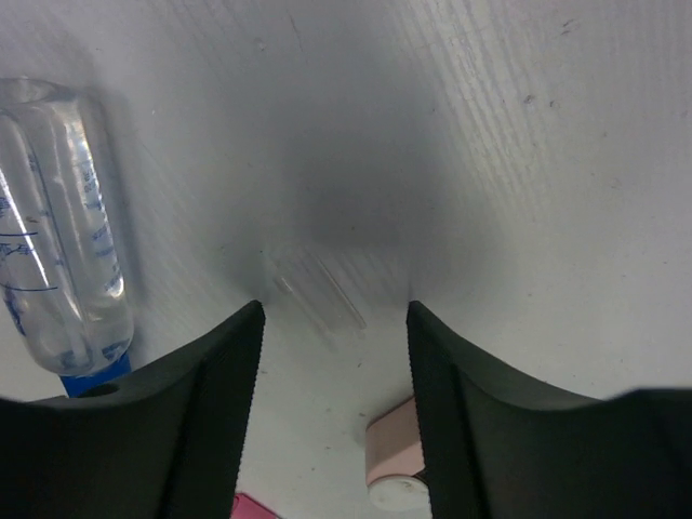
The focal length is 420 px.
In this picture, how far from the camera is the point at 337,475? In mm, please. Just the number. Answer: 217
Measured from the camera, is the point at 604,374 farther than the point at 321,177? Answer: Yes.
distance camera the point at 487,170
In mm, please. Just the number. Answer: 125
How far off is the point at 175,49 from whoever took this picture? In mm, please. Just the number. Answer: 108
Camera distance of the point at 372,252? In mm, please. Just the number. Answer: 141
